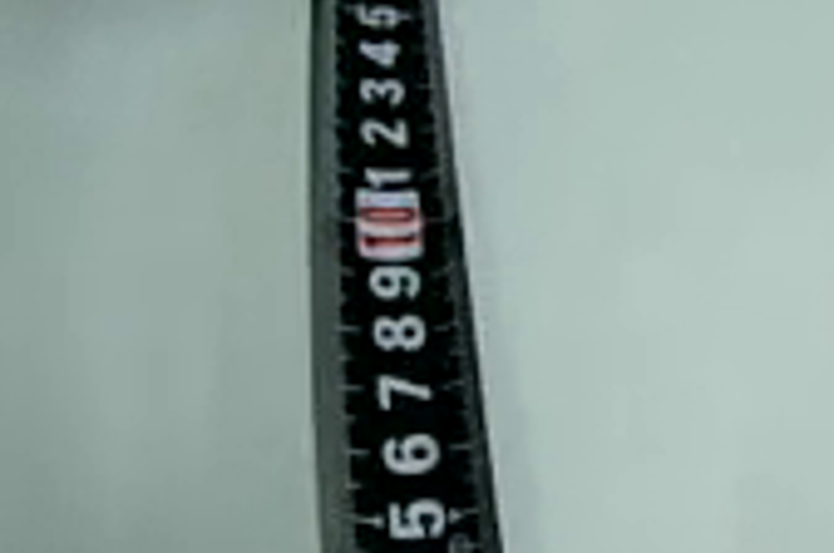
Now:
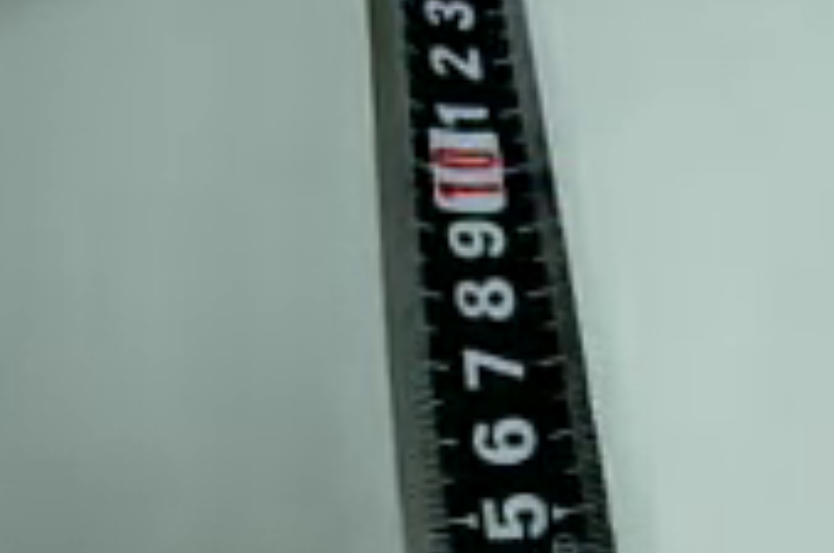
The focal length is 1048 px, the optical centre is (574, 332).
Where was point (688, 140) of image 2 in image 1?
[567, 74]
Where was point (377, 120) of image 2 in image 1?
[316, 58]
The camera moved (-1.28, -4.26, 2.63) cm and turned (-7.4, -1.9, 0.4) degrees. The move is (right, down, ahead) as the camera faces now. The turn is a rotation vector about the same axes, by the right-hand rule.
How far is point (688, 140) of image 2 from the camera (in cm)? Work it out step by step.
Match in image 1: (567, 74)
Lens distortion: small
Corrected for the turn = (567, 74) rotated by (7.4, 1.9, -0.4) degrees = (600, -75)
Disparity in y = -75 - 140 = -215 px
Pixels from centre = -75 - 332 = -407 px
Depth = (focal length · move down - pixels from centre · move ahead) / disparity = (1048 · (-4.26) - (-407) · 2.63) / (-215) = (-4464.48 - (-1070.41)) / (-215) = -3394.07 / (-215) = 15.8 cm
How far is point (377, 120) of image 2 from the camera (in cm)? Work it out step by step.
Match in image 1: (316, 58)
Lens distortion: too large to triangulate
Depth by eye ≈ 15.4 cm
